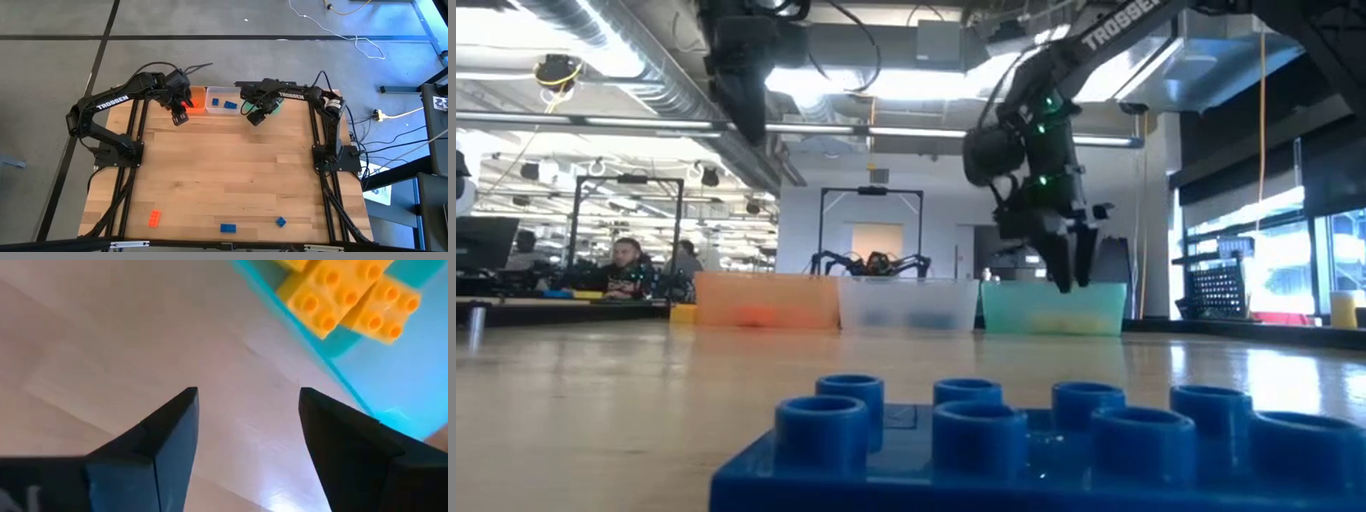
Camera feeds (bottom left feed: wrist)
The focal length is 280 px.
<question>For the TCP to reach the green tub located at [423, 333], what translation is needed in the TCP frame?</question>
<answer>right: 5 in, up: 0 in and forward: 4 in</answer>
